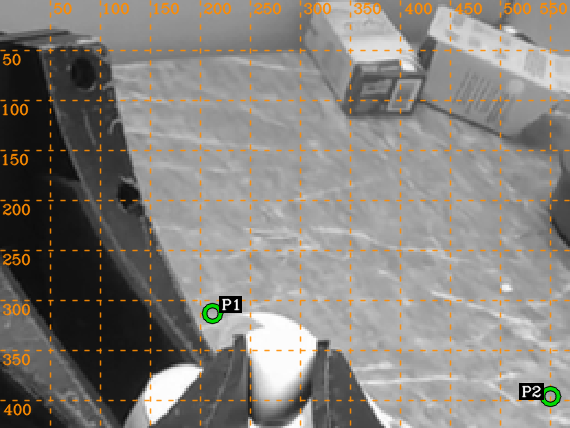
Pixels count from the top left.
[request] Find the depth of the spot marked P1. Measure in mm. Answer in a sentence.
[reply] I'd estimate 546 millimeters.
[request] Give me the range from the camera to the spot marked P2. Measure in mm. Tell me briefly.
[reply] 565 millimeters or so.
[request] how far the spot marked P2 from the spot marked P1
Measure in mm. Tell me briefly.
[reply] ~247 millimeters
